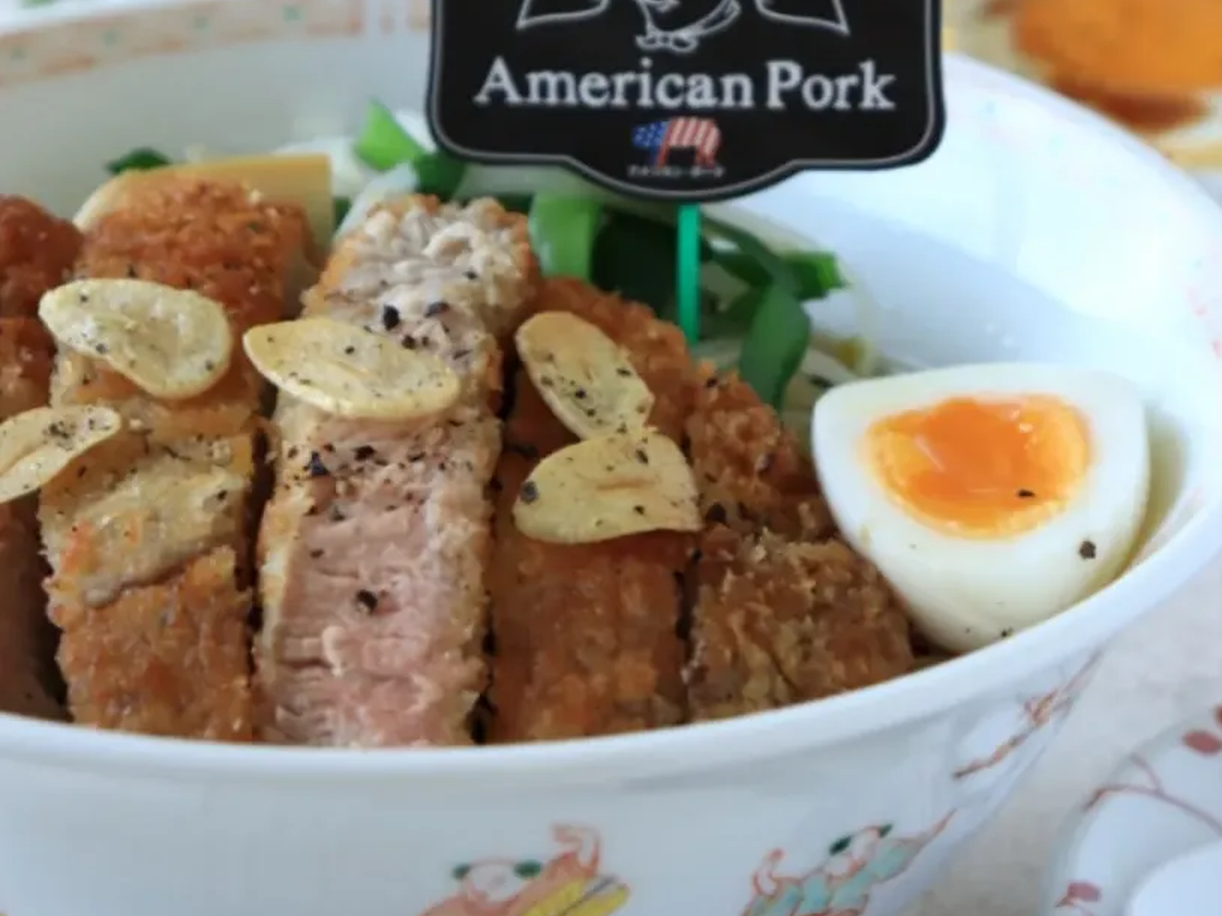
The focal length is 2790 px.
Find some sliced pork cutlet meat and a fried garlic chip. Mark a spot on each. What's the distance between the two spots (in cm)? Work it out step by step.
Sliced pork cutlet meat: pixel (167, 478), depth ≈ 34.2 cm
Fried garlic chip: pixel (351, 371), depth ≈ 34.9 cm
Gap across the image ≈ 2.5 cm
Depth gap = 34.9 - 34.2 = 0.7 cm
Straight-line distance = √(gap across the image² + depth gap²) = √(2.5² + 0.7²) = 2.6 cm
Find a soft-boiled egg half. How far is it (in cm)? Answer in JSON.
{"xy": [987, 489], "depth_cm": 35.6}
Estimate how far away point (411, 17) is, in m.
0.443
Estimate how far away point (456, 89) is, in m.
0.377
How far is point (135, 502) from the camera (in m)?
0.336
